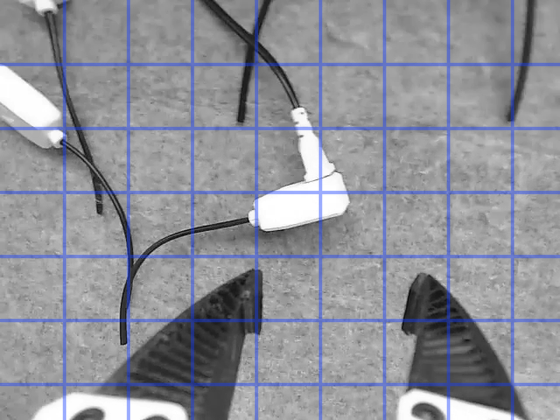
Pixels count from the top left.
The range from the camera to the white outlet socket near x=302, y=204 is 219 mm.
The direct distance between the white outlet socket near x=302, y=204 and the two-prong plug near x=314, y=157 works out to 26 mm.
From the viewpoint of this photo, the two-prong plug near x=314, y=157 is 215 mm away.
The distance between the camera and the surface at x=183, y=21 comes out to 236 mm.
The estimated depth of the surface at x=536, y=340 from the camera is 227 mm.
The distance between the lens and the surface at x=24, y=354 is 298 mm.
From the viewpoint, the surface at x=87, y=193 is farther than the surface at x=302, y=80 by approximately 40 mm.
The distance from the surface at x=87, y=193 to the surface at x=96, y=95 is 65 mm.
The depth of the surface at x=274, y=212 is 223 mm.
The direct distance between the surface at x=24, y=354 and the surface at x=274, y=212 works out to 233 mm.
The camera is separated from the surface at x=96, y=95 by 255 mm.
